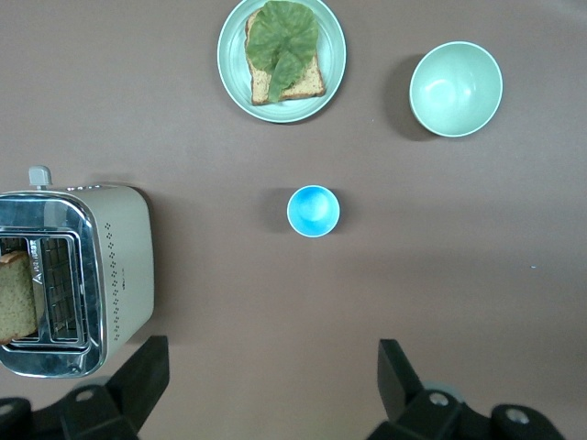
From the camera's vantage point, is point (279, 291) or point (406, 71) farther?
point (279, 291)

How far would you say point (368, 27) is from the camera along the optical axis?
557mm

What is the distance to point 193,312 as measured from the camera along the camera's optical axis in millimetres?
641

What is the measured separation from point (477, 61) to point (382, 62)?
0.139 m

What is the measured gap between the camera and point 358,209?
60.5 cm

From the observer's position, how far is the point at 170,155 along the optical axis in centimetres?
59.7

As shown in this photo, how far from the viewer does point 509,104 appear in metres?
0.571

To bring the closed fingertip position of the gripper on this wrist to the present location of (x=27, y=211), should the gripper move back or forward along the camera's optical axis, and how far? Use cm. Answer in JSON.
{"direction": "forward", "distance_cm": 26.7}

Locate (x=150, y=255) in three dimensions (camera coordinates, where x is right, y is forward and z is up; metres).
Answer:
(-0.246, 0.599, -0.053)

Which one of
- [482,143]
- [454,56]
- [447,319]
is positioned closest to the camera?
[454,56]

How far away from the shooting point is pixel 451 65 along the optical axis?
0.547m

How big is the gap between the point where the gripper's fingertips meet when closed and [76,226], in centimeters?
38.1

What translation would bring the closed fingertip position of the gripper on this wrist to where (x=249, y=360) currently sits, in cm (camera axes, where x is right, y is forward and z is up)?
(-7.7, 48.9, -19.0)

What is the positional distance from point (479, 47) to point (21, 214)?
0.657 metres

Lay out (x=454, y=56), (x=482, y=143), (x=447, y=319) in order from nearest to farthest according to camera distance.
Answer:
(x=454, y=56)
(x=482, y=143)
(x=447, y=319)

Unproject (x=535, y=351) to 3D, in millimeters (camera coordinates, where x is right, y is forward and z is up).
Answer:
(431, 636, -231)

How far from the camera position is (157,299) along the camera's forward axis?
638 mm

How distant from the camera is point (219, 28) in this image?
1.846 ft

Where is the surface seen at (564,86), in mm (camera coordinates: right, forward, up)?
(429, 564, 220)

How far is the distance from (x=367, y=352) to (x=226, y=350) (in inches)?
10.16

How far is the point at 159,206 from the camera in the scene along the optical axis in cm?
61.1

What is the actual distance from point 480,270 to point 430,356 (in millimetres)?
178

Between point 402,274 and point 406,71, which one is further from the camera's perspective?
point 402,274

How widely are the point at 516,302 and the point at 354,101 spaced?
1.483 feet

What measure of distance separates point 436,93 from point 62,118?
2.019ft

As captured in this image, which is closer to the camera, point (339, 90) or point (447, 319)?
point (339, 90)

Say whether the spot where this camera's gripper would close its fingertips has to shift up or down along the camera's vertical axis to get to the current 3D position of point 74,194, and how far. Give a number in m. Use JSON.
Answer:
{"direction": "up", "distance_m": 0.099}
